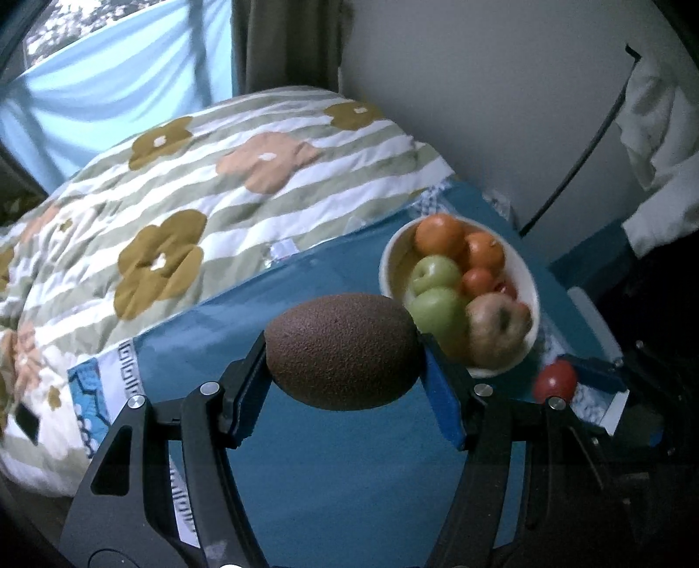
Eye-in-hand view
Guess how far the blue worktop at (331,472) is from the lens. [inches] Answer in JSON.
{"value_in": 7.2}
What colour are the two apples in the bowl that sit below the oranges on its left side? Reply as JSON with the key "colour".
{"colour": "green"}
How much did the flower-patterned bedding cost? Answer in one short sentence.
I can't tell from the photo what the bedding cost.
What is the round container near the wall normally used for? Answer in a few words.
Holding or serving food
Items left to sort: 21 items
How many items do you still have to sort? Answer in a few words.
21 items
